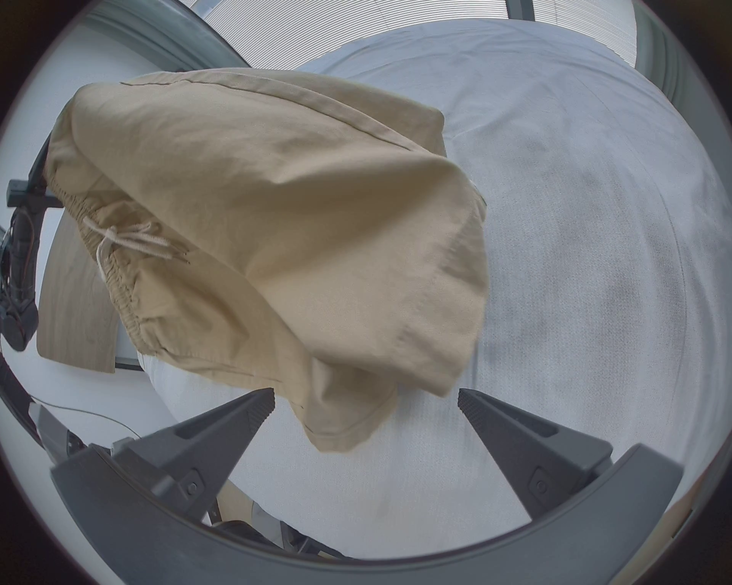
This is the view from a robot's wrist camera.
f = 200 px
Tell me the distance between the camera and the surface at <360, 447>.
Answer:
about 12.8 cm
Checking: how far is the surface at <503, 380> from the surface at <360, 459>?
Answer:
about 11.9 cm
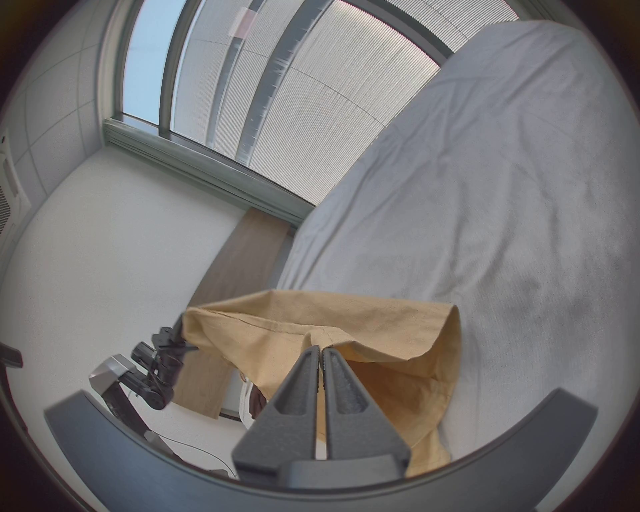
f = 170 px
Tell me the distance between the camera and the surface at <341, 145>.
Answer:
about 102.0 cm
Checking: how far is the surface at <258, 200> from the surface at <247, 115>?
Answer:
about 65.4 cm
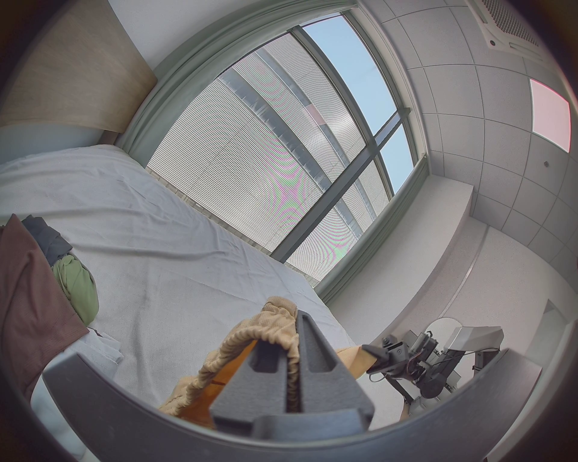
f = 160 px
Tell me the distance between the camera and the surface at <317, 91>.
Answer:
about 107.3 cm
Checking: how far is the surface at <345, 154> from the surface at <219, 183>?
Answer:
about 125.6 cm
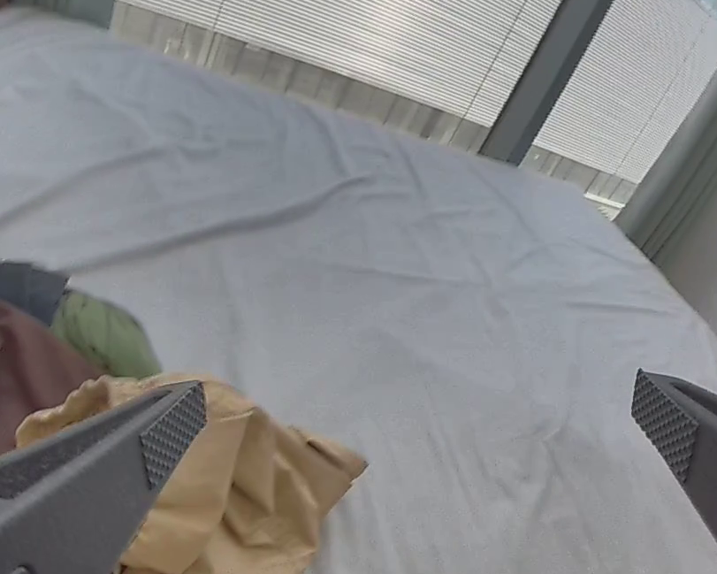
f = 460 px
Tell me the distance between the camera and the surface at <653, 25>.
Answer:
about 125.6 cm
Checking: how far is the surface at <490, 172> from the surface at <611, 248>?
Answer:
about 45.1 cm
